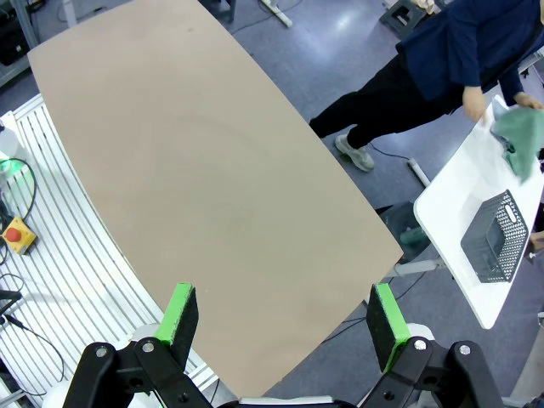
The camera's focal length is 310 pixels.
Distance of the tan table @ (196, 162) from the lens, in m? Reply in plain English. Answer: The distance between the lens and the tan table @ (196, 162) is 0.730 m.
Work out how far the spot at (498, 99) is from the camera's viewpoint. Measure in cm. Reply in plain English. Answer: The spot at (498, 99) sits 132.1 cm from the camera.
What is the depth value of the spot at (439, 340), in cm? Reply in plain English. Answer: Looking through the camera, the spot at (439, 340) is about 182.7 cm away.
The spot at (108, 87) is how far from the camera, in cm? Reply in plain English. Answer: Relative to the camera, the spot at (108, 87) sits at a depth of 70.8 cm.
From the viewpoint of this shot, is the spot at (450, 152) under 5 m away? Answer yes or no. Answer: Yes
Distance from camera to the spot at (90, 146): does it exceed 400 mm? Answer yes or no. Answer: Yes
